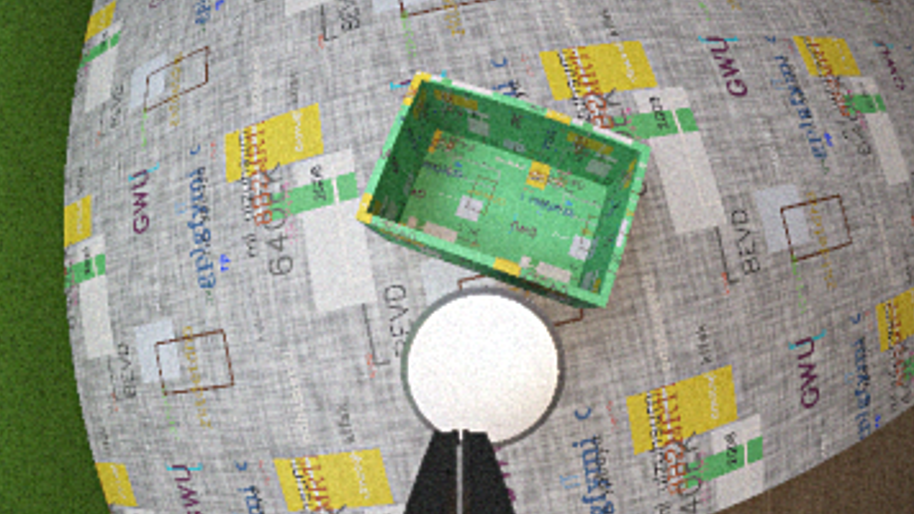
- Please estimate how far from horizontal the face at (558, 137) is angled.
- 90 degrees
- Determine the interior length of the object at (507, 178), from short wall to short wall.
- 0.12 meters
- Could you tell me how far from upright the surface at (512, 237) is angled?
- 90 degrees
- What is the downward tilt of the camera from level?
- 82 degrees
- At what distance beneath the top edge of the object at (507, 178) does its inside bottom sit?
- 0.07 meters
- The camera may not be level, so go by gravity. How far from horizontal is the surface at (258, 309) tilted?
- 0 degrees
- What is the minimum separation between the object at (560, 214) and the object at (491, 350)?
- 0.01 meters
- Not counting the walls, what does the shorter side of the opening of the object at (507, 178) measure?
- 0.08 meters
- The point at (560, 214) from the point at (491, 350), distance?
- 0.15 meters
